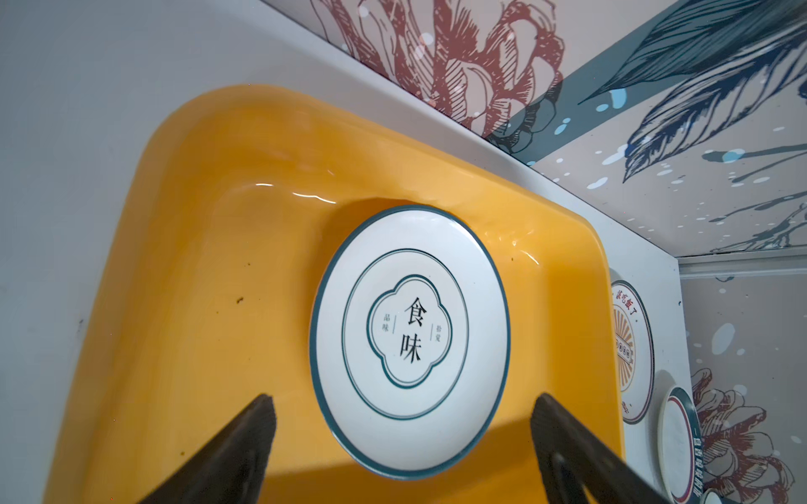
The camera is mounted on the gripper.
Input: For the plate seen at column 410, row 342, what's the left/right correction for the gripper?
Output: Right 0.8 centimeters
